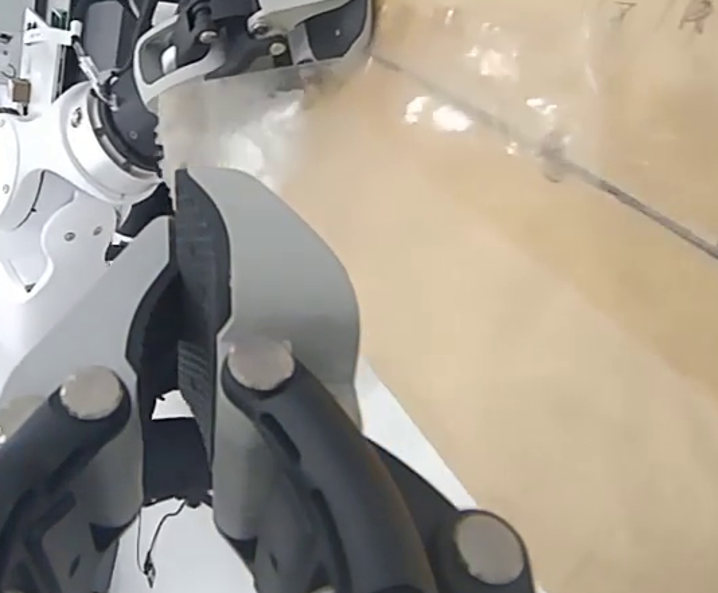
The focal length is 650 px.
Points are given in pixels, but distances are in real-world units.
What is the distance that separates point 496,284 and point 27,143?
26.6 cm

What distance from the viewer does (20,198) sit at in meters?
0.35

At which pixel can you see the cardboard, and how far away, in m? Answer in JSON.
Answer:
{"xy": [635, 347], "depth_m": 0.205}

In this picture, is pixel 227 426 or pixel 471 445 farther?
pixel 471 445

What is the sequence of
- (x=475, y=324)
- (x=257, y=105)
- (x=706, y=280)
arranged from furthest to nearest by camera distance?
(x=257, y=105)
(x=475, y=324)
(x=706, y=280)

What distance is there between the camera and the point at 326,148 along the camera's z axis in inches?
12.33

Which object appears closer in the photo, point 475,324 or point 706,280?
point 706,280

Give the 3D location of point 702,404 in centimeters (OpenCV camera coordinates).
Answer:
(8.5, 2.7, 19.3)

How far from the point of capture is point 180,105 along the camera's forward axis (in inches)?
12.22

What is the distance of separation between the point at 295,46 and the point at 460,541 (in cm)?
26.3

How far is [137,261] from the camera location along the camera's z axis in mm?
108

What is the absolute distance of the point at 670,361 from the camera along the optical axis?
0.649 feet

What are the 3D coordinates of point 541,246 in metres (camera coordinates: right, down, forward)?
(0.056, -0.014, 0.226)

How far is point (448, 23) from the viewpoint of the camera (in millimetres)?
245

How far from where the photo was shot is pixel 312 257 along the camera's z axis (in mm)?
101

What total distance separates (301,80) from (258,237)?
237 mm

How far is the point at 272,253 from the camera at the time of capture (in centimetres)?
10.0

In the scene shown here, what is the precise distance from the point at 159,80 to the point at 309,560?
26.1 cm
